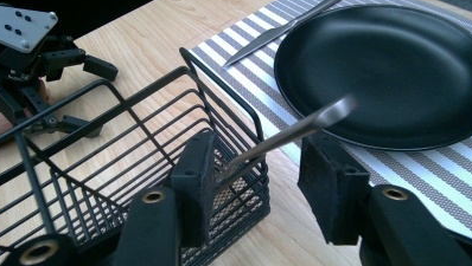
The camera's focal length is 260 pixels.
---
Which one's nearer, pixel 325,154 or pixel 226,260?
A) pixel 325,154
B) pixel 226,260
A)

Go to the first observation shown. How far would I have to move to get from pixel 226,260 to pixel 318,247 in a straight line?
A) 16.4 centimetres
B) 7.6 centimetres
B)

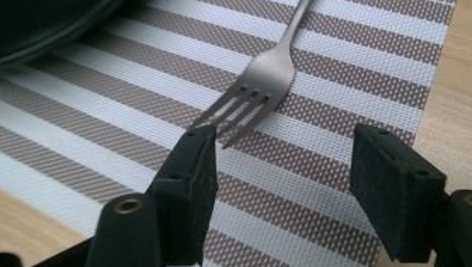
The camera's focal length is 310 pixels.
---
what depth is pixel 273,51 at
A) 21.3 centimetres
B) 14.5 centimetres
B)

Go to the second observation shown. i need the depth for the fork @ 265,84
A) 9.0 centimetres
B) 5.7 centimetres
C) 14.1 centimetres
C)

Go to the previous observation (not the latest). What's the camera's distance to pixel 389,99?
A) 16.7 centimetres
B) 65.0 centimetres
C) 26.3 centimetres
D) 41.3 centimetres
C)

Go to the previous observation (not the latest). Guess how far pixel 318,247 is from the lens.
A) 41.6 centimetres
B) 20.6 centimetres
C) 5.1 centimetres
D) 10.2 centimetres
B)

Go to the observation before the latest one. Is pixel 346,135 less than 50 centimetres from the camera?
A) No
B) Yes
B)

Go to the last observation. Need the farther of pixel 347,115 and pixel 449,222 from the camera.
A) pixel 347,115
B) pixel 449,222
A)

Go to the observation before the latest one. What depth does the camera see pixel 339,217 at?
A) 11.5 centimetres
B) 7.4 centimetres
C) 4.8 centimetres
B)

